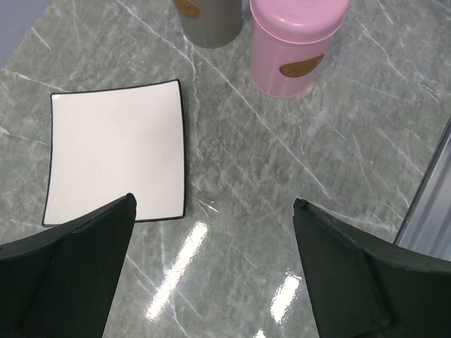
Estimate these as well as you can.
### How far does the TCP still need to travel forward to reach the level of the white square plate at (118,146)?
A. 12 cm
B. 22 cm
B. 22 cm

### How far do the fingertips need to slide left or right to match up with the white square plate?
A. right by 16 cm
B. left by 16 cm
B. left by 16 cm

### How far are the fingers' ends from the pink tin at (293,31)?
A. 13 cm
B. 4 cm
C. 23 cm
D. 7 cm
C. 23 cm

